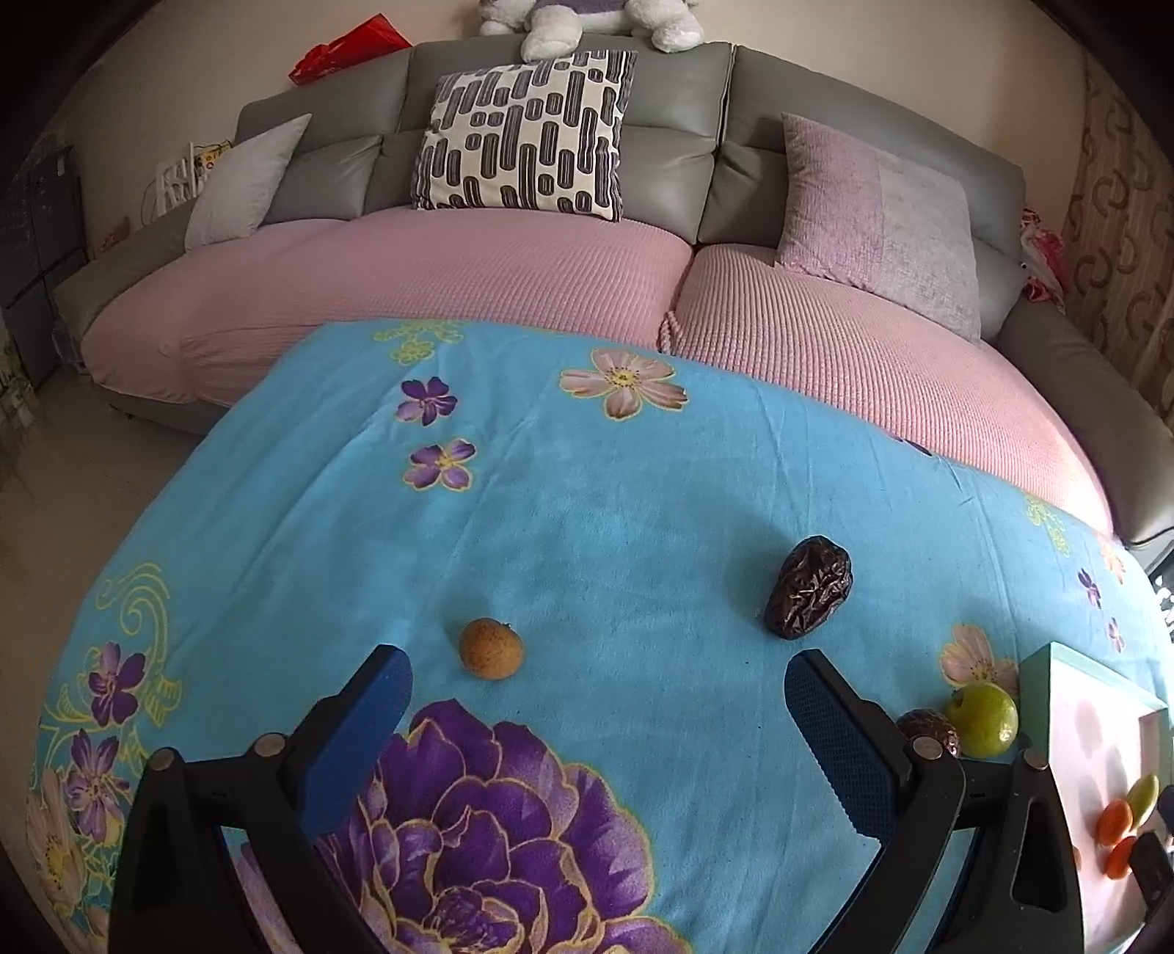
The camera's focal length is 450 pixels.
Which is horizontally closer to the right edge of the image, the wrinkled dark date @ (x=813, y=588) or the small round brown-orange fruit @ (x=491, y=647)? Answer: the wrinkled dark date
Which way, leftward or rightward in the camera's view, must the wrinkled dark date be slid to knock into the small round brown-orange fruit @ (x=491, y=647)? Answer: leftward
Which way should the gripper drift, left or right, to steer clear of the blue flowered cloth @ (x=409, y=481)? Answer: right
